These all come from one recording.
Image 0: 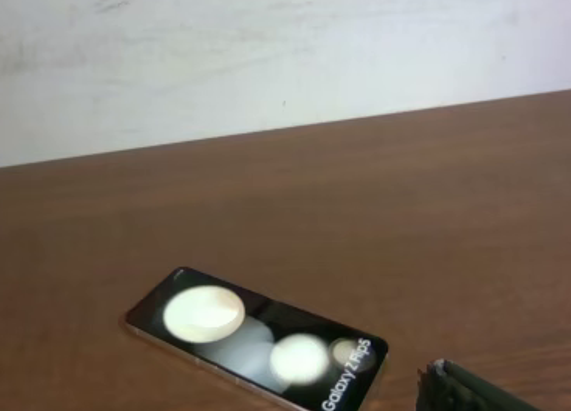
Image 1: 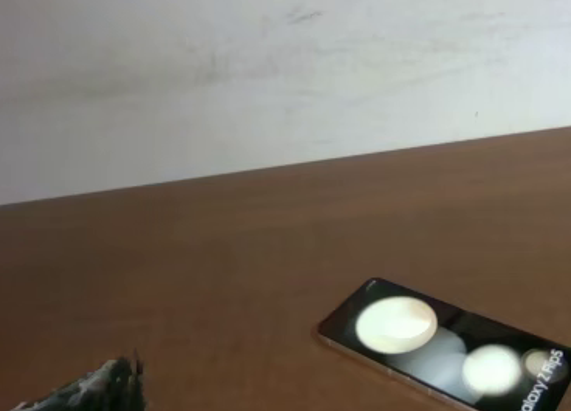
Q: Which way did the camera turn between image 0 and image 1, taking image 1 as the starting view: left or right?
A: Right
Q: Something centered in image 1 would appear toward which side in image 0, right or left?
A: Left
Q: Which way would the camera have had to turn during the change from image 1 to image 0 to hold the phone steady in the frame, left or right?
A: Left
